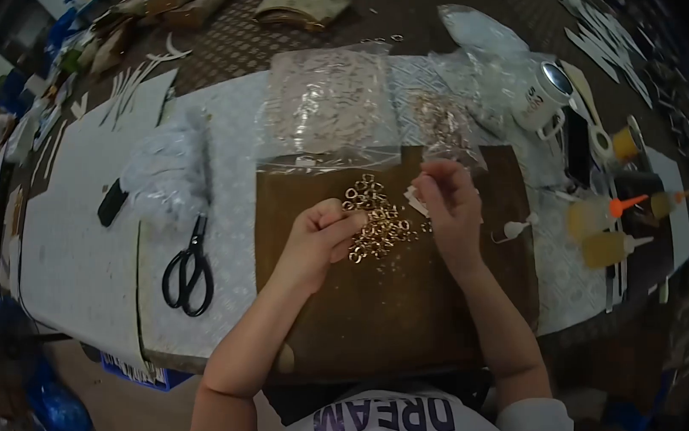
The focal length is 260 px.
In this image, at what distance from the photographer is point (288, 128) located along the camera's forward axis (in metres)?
0.419

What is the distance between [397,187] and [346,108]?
0.521 ft

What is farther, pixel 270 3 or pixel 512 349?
pixel 270 3

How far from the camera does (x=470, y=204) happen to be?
0.256m

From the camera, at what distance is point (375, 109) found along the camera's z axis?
0.418m

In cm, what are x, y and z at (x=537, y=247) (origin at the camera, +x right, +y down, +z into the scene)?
(34.3, 5.0, 37.1)

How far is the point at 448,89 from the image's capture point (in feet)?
1.462

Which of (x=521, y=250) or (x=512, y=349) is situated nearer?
(x=512, y=349)

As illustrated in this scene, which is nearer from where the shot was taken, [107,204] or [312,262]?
[312,262]

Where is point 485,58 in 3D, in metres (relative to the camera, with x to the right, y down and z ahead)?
(0.309, -0.341, 0.432)

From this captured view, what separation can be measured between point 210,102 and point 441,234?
492 millimetres

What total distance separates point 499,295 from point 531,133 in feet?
1.166

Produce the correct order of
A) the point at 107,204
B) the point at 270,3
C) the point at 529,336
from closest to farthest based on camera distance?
the point at 529,336, the point at 107,204, the point at 270,3

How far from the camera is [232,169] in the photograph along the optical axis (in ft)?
1.369

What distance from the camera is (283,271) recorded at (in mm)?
274

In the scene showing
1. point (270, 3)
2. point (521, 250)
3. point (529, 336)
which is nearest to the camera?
point (529, 336)

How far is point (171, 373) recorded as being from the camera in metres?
0.753

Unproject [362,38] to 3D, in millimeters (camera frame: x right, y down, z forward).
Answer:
(46, -395, 490)

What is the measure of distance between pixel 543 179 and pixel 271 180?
499 millimetres

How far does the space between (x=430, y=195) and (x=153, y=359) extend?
537 mm

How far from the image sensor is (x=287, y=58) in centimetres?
44.8

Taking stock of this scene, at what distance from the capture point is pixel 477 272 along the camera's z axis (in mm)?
268

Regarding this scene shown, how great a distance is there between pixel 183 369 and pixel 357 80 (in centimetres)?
60.8
